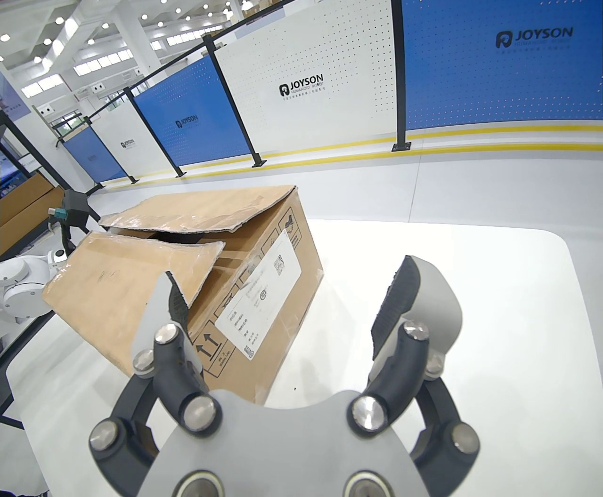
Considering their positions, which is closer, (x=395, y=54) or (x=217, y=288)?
(x=217, y=288)

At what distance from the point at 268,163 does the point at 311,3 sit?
1344 mm

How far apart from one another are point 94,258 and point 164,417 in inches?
8.82

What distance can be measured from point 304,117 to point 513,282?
7.210ft

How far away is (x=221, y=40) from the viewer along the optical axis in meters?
1.821

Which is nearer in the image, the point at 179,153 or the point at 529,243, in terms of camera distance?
the point at 529,243

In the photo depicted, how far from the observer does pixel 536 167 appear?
123.3 centimetres

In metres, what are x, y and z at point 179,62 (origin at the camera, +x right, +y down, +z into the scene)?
(-1.221, -1.934, 2.202)

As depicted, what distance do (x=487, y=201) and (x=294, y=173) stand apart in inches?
56.56

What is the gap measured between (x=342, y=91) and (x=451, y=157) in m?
0.982

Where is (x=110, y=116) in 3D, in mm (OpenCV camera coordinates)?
(-2446, -1760, 2808)

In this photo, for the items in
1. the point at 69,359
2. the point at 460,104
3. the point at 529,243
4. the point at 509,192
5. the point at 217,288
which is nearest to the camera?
the point at 217,288

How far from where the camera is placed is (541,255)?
0.284m

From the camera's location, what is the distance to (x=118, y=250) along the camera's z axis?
268 millimetres

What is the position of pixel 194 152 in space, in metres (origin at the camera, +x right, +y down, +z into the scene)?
(-1.288, -1.209, 2.782)

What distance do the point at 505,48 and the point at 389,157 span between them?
3.031 feet

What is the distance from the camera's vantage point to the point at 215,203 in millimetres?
283

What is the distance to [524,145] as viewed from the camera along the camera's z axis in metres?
1.380

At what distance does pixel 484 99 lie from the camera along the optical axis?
1.441 m

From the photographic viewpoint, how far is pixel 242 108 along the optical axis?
2179 millimetres

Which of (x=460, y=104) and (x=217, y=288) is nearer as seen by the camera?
(x=217, y=288)

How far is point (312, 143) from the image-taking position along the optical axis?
7.324 feet

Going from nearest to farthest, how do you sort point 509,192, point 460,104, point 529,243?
point 529,243 → point 509,192 → point 460,104
